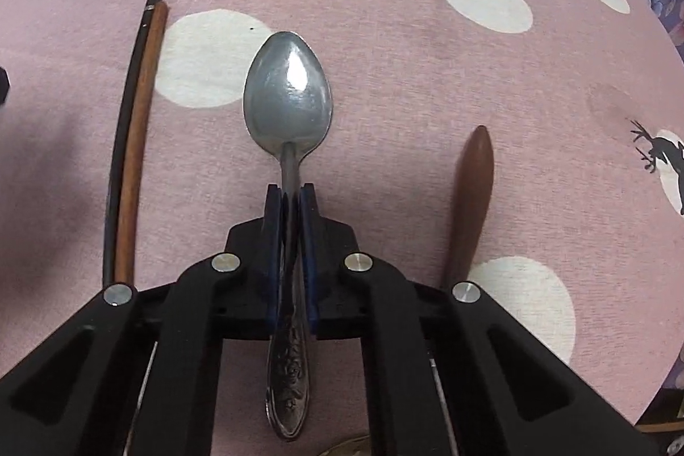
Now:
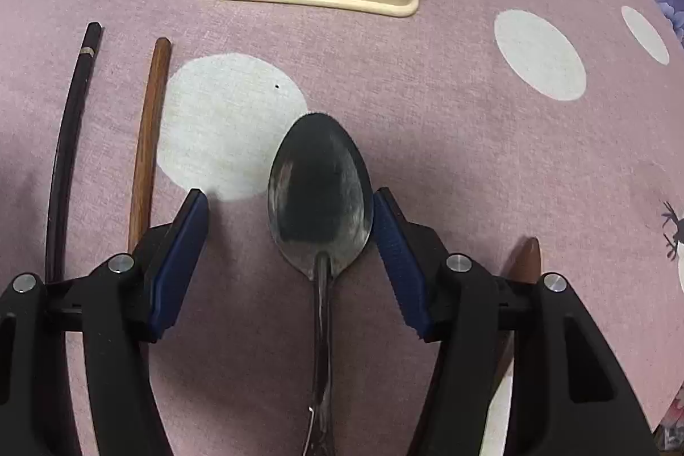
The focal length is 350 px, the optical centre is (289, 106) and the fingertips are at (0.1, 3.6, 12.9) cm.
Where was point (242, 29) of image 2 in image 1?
out of view
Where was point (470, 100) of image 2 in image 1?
[415, 31]
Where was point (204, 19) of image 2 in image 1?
out of view
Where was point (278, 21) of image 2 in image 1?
out of view
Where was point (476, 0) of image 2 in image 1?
out of view
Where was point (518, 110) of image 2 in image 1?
[462, 38]
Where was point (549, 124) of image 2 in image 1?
[494, 49]
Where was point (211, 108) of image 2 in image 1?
[199, 46]
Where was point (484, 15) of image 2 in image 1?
out of view
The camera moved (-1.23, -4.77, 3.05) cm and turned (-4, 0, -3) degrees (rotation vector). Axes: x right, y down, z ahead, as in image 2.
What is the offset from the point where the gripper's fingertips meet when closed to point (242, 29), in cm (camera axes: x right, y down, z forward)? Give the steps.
In image 1: out of view, so can't triangulate
Estimated depth ≈ 17.2 cm
Right of the camera = (x - centre x) · depth / focal length = (242 - 289) · 17.2 / 350 = -2.3 cm
Down from the camera = (y - centre y) · depth / focal length = (29 - 106) · 17.2 / 350 = -3.8 cm
From the fingertips = (right, down, depth) - fingertips = (-2.3, -3.8, 17.2) - (0.1, 3.6, 12.9) = (-2.4, -7.4, 4.3) cm
Between the fingers? no
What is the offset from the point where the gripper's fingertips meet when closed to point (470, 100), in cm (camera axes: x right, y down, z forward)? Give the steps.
In image 1: (415, 31)
Lens distortion: noticeable, but triangulation still works here
Corrected for the turn = (415, 31) rotated by (4, 0, 3) degrees = (422, 12)
Disparity in y = 12 - 100 = -88 px
Pixels from centre = 12 - 106 = -94 px
Depth = (focal length · move down - pixels from centre · move ahead) / disparity = (350 · (-4.77) - (-94) · 3.05) / (-88) = (-1669.5 - (-286.7)) / (-88) = -1382.8 / (-88) = 15.7 cm
Right of the camera ≈ 9.0 cm
Down from the camera ≈ -0.3 cm
From the fingertips = (right, down, depth) - fingertips = (9.0, -0.3, 15.7) - (0.1, 3.6, 12.9) = (8.9, -3.9, 2.8) cm
Between the fingers? no
